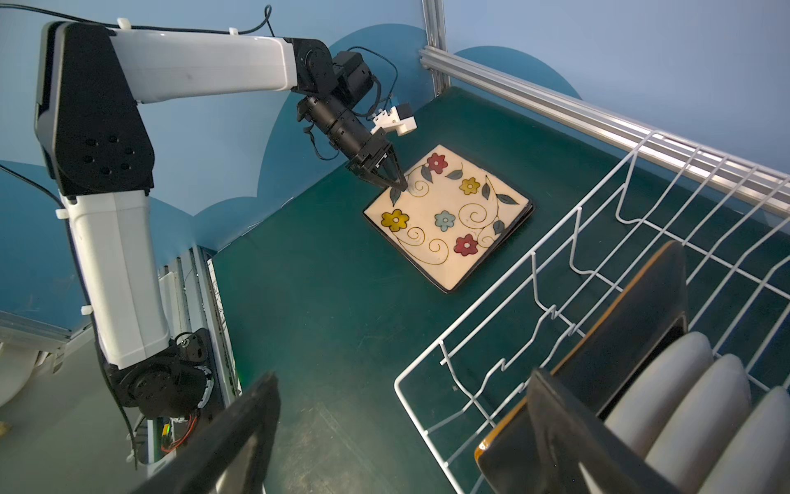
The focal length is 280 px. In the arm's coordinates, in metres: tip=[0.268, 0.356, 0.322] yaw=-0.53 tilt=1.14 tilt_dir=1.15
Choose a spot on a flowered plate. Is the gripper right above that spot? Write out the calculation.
Flowered plate: at (445, 222)
Spot straight below the gripper: (452, 434)
Gap right in the picture: about 0.026 m (measured in the arm's xy plane; from this camera angle, the point appears left of the landing spot)
Gap up in the picture: about 0.283 m
Picture right, in the arm's axes = (cos(yaw), sin(yaw)) = (cos(-0.53), sin(-0.53)) = (0.863, -0.506)
Picture up, in the arm's axes = (-sin(yaw), cos(yaw)) = (0.506, 0.863)
Move = gap right * picture right + gap up * picture up = 0.026 * (0.863, -0.506) + 0.283 * (0.506, 0.863) = (0.166, 0.231) m
Goal = tip + move = (0.268, 0.356) + (0.166, 0.231) = (0.434, 0.587) m
Distance to move = sqrt(0.166^2 + 0.231^2) = 0.284 m
Lined up (within 0.02 m)? 0.284 >= 0.02, so no
